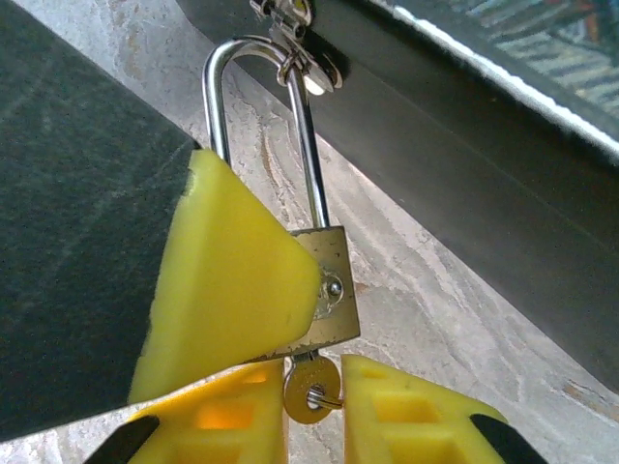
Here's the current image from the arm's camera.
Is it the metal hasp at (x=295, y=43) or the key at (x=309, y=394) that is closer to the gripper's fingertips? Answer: The key.
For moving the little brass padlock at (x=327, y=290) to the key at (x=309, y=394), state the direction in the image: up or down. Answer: Down.
